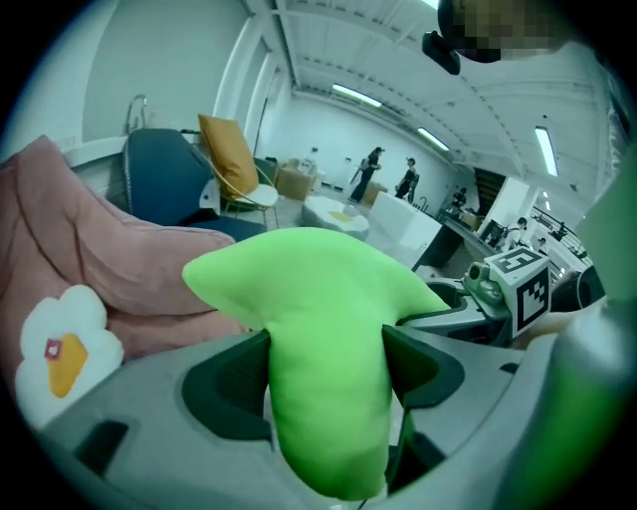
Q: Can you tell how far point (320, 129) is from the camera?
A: It's about 370 cm away.
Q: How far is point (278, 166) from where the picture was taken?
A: I'd say 227 cm.
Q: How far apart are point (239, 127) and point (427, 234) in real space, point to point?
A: roughly 281 cm
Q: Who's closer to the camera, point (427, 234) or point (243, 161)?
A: It's point (243, 161).
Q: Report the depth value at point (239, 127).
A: Approximately 73 cm.
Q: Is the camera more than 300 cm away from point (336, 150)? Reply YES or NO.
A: YES
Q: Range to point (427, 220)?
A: It's about 213 cm away.
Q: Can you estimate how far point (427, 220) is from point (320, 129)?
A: I'd say 397 cm.
